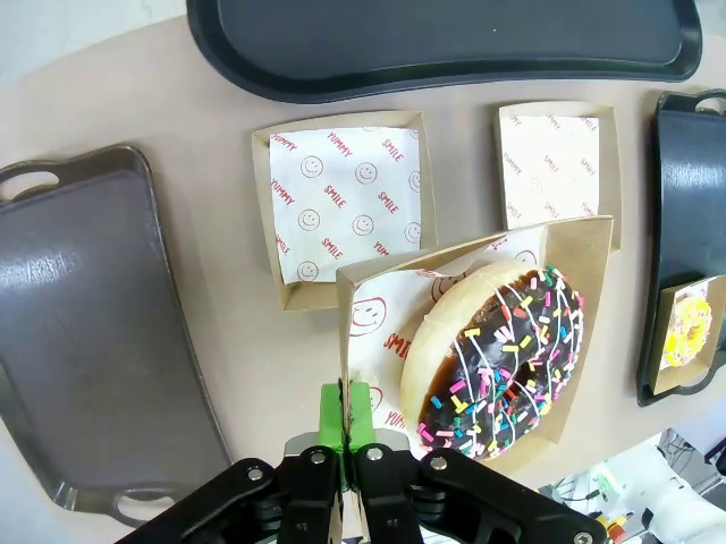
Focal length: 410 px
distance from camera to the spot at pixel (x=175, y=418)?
around 14.6 inches
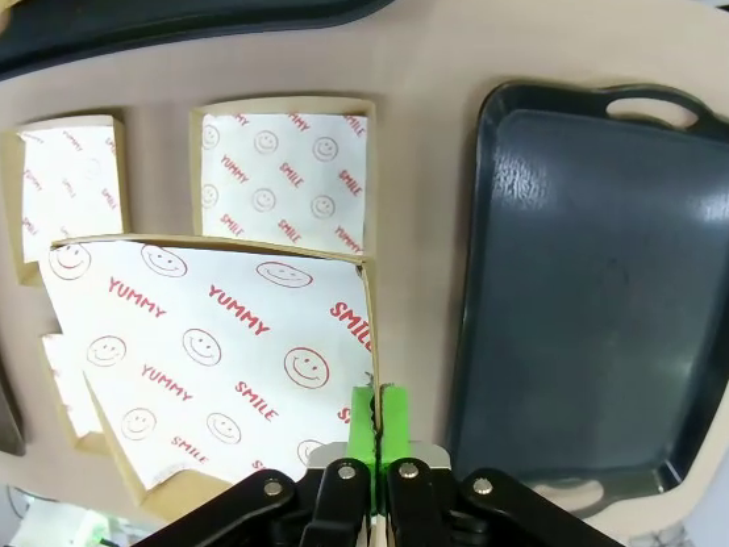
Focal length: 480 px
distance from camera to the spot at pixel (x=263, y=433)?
around 6.3 inches
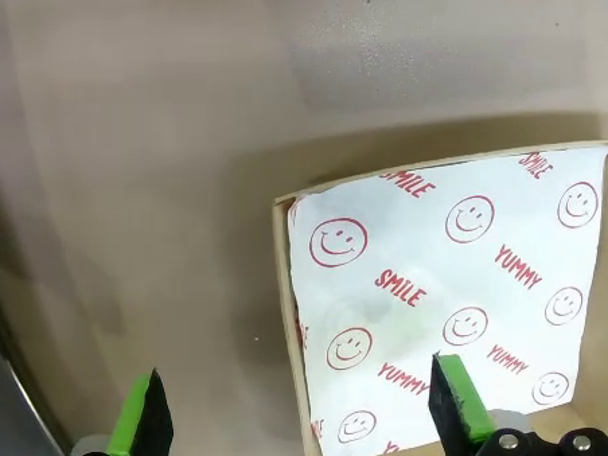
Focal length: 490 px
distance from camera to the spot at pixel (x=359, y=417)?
around 7.4 inches
